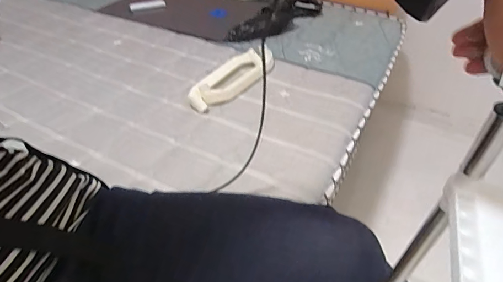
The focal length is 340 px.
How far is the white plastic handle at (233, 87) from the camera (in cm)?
89.7
